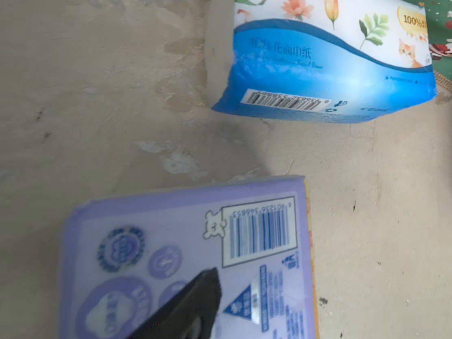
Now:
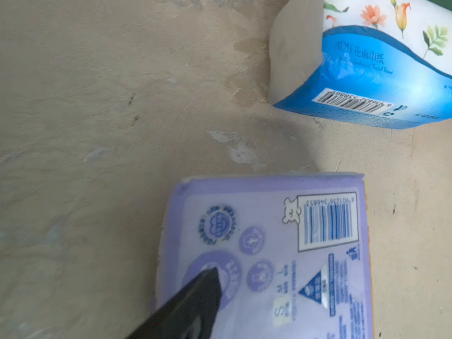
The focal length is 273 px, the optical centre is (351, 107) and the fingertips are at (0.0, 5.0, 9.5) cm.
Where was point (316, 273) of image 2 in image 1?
[245, 288]
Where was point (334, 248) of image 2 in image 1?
[267, 259]
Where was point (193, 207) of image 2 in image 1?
[90, 233]
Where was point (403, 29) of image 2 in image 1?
[335, 20]
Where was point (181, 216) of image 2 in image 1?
[76, 244]
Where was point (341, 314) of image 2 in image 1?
[276, 327]
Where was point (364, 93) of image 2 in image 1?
[293, 91]
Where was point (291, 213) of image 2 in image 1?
[214, 227]
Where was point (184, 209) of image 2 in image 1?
[80, 236]
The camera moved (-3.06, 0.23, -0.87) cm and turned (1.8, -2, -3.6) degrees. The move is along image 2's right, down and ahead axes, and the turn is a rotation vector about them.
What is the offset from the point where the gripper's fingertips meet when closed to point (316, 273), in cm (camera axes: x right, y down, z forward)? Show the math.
Match in image 1: (245, 288)
Lens distortion: small
Corrected for the turn = (245, 288) rotated by (-1.8, 2, 3.6) degrees = (242, 291)
Shift in x = 242 - 316 = -74 px
Pixels from centre = 242 - 351 = -109 px
Depth = (focal length × move right - pixels from centre × move ahead) / shift = (273 × (-3.06) - (-109) × (-0.87)) / (-74) = (-835.38 - 94.83) / (-74) = -930.21 / (-74) = 12.6 cm
Right of the camera ≈ -1.6 cm
Down from the camera ≈ 7.2 cm
Offset = (right, down, depth) - fingertips = (-1.6, 7.2, 12.6) - (0.0, 5.0, 9.5) = (-1.6, 2.2, 3.1) cm
Between the fingers? no
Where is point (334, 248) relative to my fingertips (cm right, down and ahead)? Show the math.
Match in image 1: (267, 259)
Lens distortion: small
Corrected for the turn = (267, 259) rotated by (-1.8, 2, 3.6) degrees = (266, 263)
Shift in x = 266 - 334 = -68 px
Pixels from centre = 266 - 351 = -85 px
Depth = (focal length × move right - pixels from centre × move ahead) / shift = (273 × (-3.06) - (-85) × (-0.87)) / (-68) = (-835.38 - 73.95) / (-68) = -909.33 / (-68) = 13.4 cm
Right of the camera ≈ -0.8 cm
Down from the camera ≈ 6.5 cm
Offset = (right, down, depth) - fingertips = (-0.8, 6.5, 13.4) - (0.0, 5.0, 9.5) = (-0.8, 1.5, 3.9) cm
Between the fingers? no
